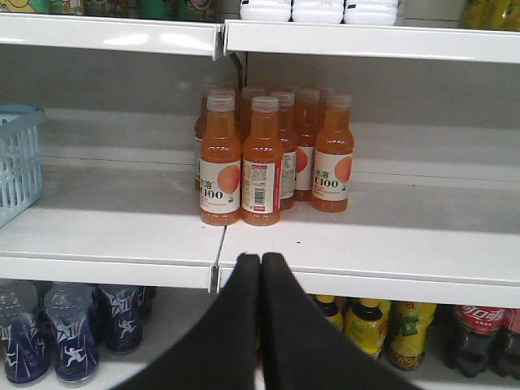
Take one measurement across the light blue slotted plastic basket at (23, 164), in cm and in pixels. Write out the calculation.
Real size ≈ 17.3 cm
Edge pixels: (23, 105), (23, 210)
Size in pixels = 210 - 105 = 105 px
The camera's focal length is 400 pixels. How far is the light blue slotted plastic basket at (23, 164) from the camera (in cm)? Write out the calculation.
Depth = focal length * real size / size in pixels = 400 * 17.3 / 105 = 65.9 cm
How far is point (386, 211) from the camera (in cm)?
70.8
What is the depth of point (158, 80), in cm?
79.2
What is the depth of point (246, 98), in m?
0.66
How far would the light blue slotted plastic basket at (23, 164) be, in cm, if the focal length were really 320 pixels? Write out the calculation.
Depth = focal length * real size / size in pixels = 320 * 17.3 / 105 = 52.7 cm
